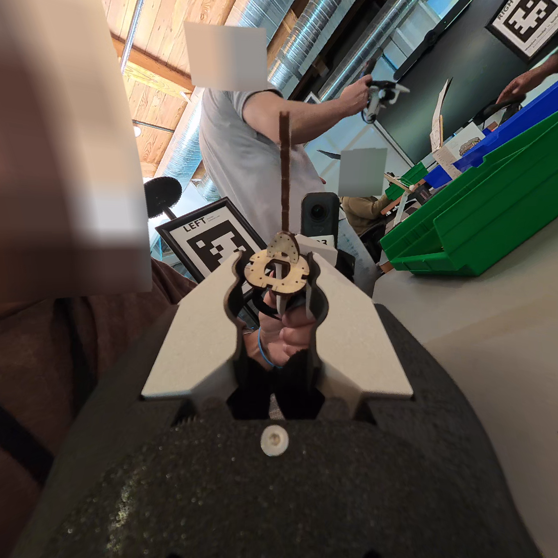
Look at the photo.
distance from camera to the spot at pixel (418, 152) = 121.9 inches
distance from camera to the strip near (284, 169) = 4.3 inches
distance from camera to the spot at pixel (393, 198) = 67.3 inches
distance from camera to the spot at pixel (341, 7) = 99.8 inches
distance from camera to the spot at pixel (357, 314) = 3.5 inches
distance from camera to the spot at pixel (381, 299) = 20.5 inches
